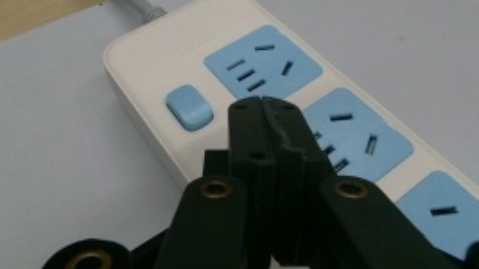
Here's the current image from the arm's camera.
**Which way, right or left, should you tell someone standing in front of the camera and facing it to turn so the strip is straight ahead?**
Right

**If you pan a magnifier upward starting at the photo's bottom edge, which of the blue switch or the strip does it pass over first?**
The blue switch

